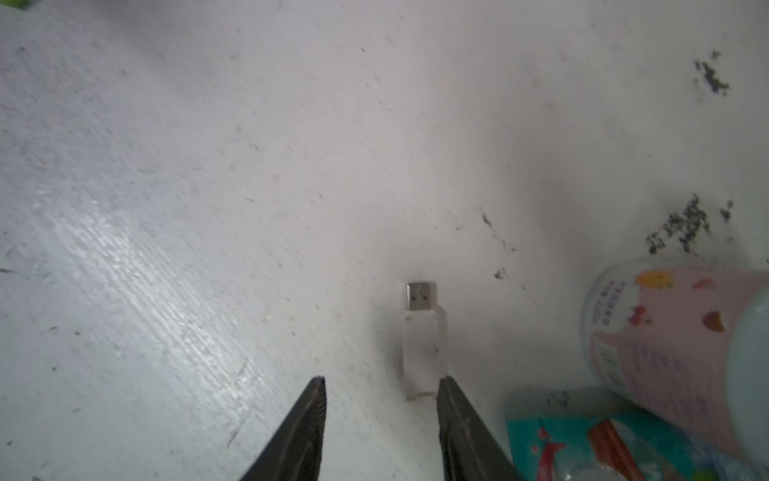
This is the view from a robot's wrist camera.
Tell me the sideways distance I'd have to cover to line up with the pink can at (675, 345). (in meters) right by 0.122 m
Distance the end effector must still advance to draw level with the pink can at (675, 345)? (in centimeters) about 2.1 cm
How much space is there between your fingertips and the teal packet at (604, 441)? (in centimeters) about 12.2 cm
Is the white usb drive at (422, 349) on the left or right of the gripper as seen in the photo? right
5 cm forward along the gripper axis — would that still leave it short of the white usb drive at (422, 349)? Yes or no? no
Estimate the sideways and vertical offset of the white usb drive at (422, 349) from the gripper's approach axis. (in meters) right by 0.020 m / down by 0.020 m
